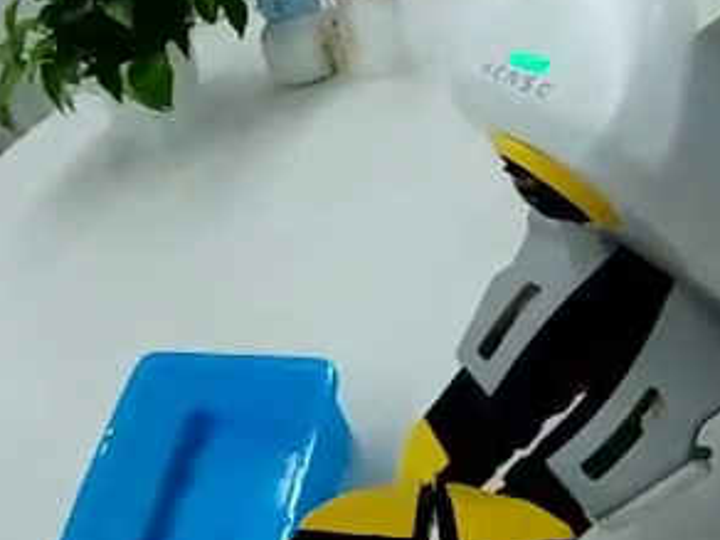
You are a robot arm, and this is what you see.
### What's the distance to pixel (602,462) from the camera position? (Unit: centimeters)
11.2 centimeters.

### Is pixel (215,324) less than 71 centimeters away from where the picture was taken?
Yes.

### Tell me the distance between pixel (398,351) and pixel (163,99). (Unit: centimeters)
41.9 centimeters.

